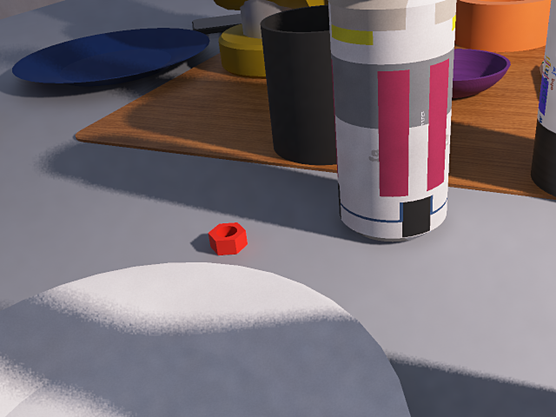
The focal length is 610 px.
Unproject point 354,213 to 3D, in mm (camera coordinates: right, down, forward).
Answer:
(44, 3, 346)

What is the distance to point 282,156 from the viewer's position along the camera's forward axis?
458 mm

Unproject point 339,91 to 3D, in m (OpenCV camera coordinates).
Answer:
(0.032, -0.061, 0.320)

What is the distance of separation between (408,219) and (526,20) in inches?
15.41

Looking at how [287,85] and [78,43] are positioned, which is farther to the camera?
[78,43]

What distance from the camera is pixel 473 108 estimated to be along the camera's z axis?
509 mm

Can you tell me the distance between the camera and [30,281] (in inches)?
13.79

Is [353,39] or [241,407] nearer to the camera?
[241,407]

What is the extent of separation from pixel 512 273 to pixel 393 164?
0.271 feet

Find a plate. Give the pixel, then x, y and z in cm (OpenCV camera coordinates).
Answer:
[111,56], at (-20.5, -18.7, 75.7)

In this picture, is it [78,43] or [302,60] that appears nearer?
[302,60]

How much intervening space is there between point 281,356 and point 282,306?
27mm

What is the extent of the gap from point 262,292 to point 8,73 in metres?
0.61

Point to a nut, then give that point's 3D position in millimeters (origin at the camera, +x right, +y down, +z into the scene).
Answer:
(228, 239), at (-29, 18, 350)

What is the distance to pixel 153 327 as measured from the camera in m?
0.29

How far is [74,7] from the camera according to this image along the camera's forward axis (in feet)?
3.71

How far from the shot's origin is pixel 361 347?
0.25 metres

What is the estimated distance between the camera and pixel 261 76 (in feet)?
2.06

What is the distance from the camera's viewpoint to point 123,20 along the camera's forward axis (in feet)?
3.22
